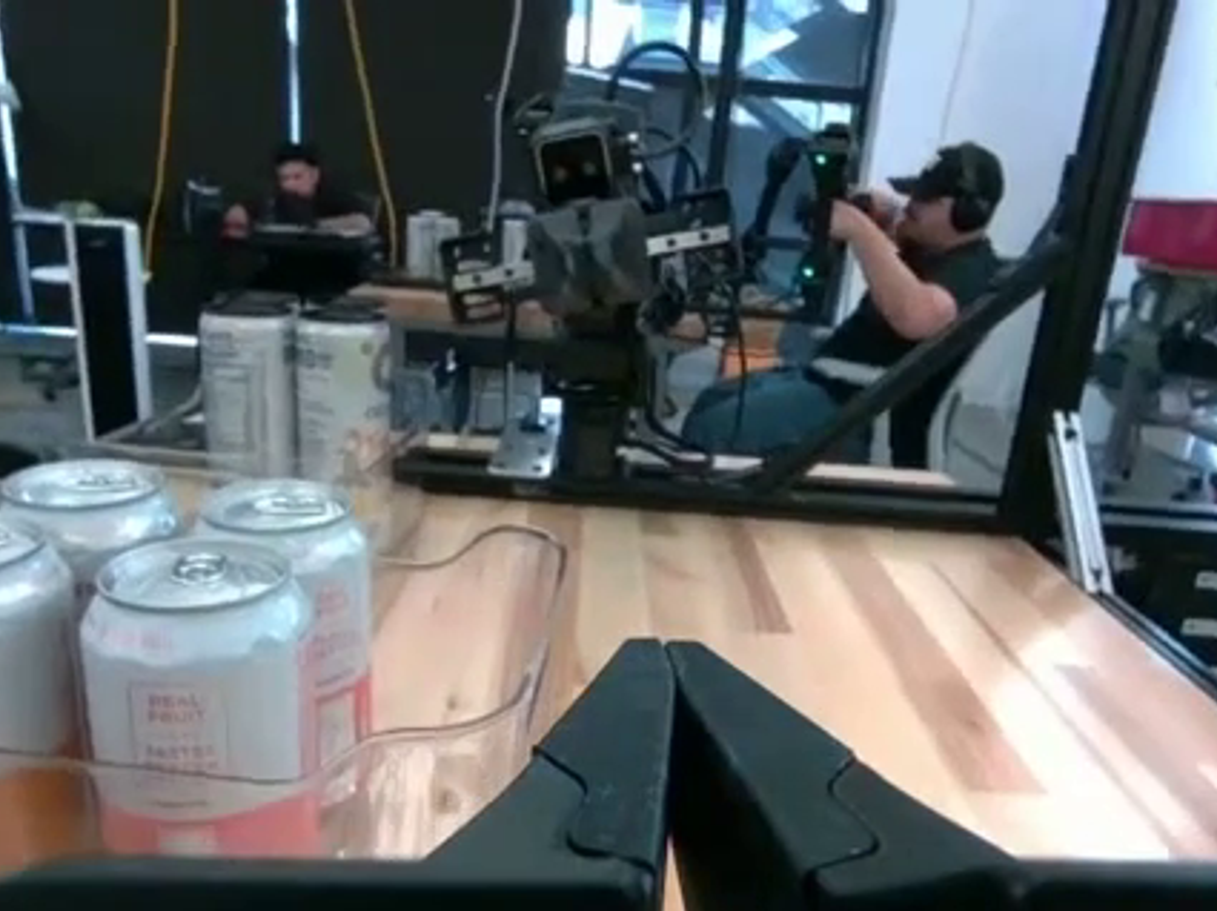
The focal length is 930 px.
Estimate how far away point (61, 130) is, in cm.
409.8
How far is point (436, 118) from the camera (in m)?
3.997
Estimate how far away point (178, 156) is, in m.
4.094
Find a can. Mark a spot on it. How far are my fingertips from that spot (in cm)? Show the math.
Where the fingertips would meet: at (666, 689), depth ≈ 11.0 cm
Can: at (201, 611), depth ≈ 26.5 cm
Ahead = object depth − fingertip depth = 26.5 − 11.0 = 15.5 cm
Right of the fingertips ≈ -11.9 cm
Down from the fingertips ≈ 0.5 cm
Distance = √(ahead² + right² + down²) = √(15.5² + (-11.9)² + 0.5²) = 19.5 cm
